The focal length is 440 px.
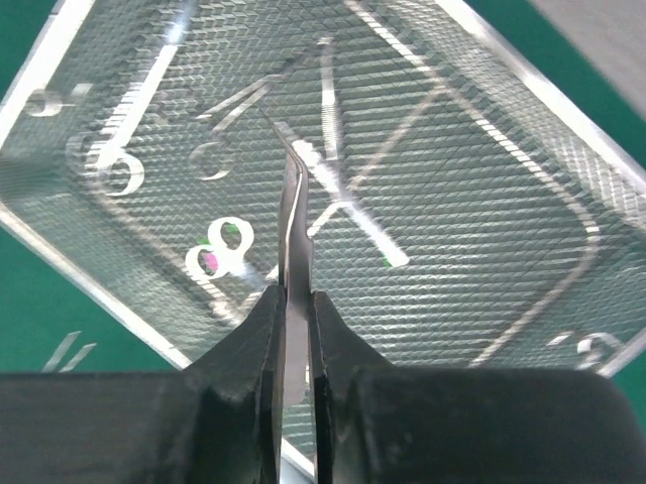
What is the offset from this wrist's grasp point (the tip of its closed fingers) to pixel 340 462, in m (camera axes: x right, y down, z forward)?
(0.011, 0.010, -0.091)

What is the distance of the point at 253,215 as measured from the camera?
11.92 inches

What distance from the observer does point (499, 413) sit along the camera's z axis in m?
0.033

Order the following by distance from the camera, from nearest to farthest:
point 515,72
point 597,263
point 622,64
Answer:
point 515,72
point 622,64
point 597,263

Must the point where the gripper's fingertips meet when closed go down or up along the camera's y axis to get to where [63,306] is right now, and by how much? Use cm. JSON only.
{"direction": "down", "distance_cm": 3.1}

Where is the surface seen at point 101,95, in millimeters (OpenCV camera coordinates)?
(-151, -100, 290)

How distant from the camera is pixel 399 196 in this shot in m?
0.293

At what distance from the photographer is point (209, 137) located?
0.959 ft

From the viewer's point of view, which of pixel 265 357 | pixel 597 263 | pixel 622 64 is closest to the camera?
pixel 265 357

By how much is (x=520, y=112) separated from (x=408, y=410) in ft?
0.876

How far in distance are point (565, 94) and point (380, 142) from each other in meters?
0.115

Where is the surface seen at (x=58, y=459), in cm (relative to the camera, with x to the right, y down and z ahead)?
(-1.9, 1.5, 3.0)

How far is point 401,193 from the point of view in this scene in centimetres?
29.3

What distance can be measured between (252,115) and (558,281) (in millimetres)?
232

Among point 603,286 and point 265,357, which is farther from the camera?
point 603,286

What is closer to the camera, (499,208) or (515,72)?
(515,72)

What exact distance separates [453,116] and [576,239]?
11.4 centimetres

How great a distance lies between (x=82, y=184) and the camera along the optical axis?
307mm

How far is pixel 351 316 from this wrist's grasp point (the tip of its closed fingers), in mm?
173

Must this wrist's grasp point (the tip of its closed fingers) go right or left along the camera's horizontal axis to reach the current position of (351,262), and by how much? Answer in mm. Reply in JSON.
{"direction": "right", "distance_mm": 29}

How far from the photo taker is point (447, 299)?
0.307 meters

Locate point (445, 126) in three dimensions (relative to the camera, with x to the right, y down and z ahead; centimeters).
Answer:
(7.8, -7.3, 28.1)

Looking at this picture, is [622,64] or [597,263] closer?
[622,64]

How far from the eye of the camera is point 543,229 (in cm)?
29.0

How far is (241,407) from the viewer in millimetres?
54

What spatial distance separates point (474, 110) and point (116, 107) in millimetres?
237

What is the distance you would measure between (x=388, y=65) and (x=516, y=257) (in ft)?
0.497
